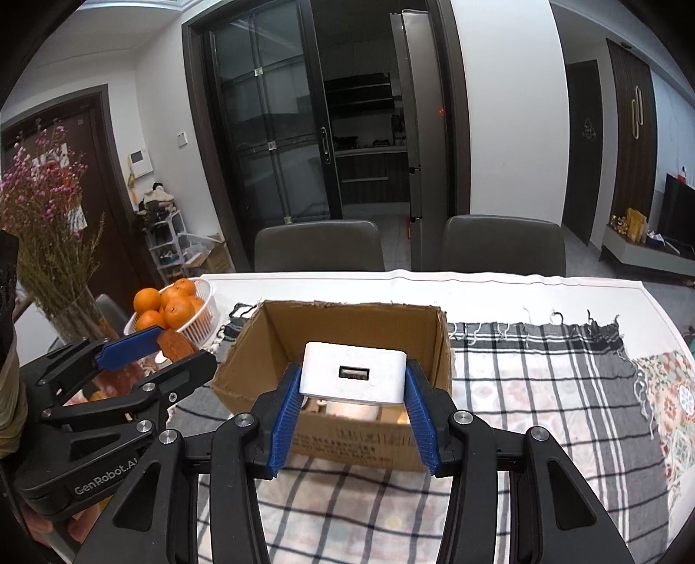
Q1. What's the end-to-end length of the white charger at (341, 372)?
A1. 1.7 inches

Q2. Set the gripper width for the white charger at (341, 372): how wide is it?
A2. 0.9 inches

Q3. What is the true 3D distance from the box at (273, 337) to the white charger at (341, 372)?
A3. 11.4 inches

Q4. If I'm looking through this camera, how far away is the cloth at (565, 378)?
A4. 12.8 inches

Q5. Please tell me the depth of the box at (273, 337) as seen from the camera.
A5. 14.7 inches

